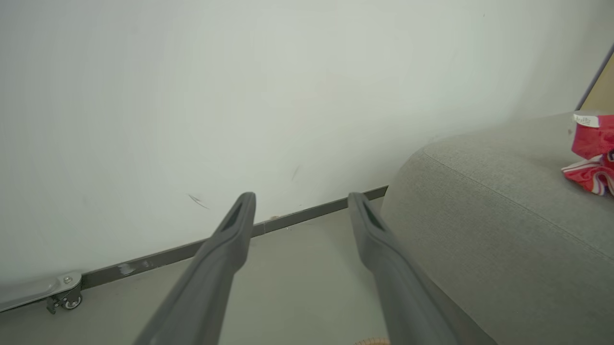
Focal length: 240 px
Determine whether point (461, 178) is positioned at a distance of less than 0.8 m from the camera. Yes
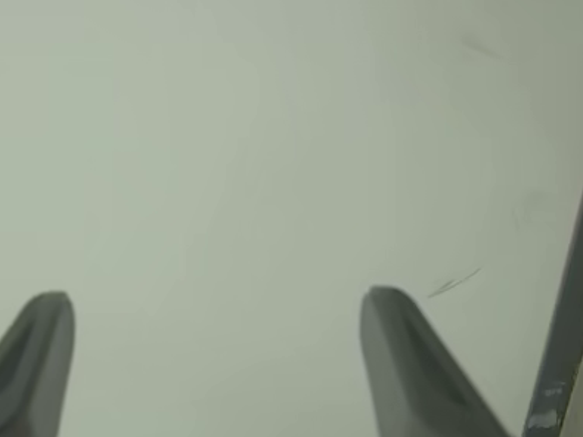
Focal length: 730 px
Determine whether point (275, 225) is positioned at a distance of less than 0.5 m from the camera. No
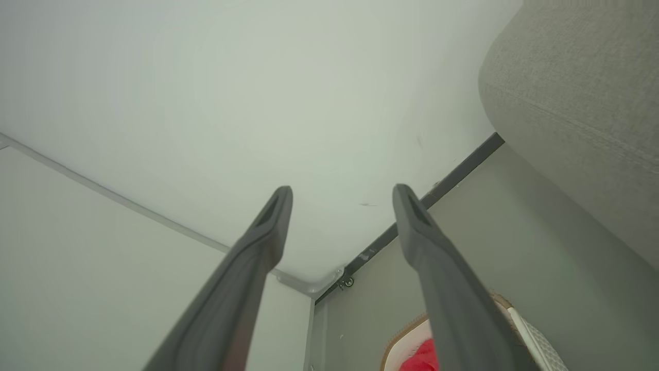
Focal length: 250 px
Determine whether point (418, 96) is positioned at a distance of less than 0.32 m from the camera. No
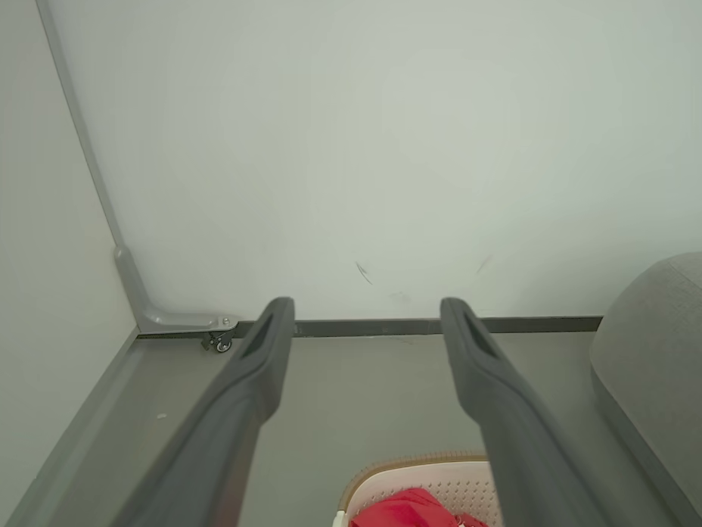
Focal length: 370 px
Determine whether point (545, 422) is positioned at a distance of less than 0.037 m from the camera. No
